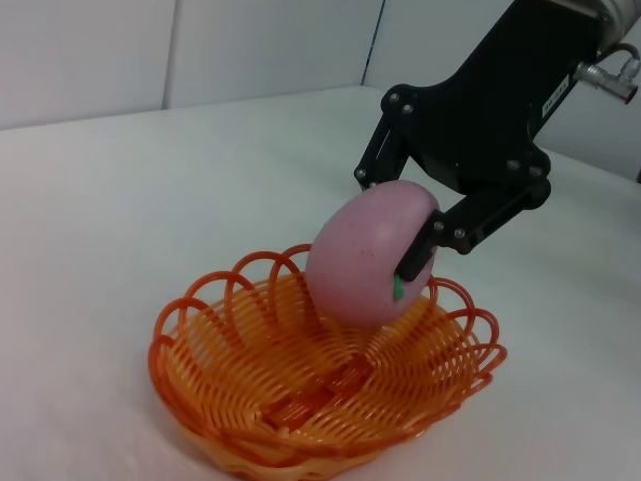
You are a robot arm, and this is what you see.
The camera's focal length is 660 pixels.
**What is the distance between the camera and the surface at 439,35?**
Approximately 0.831 m

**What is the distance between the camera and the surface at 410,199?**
Approximately 0.269 m

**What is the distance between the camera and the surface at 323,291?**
Approximately 0.274 m

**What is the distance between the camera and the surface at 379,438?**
Approximately 0.216 m

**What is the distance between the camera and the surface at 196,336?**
Approximately 0.282 m

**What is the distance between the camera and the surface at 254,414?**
Approximately 0.278 m

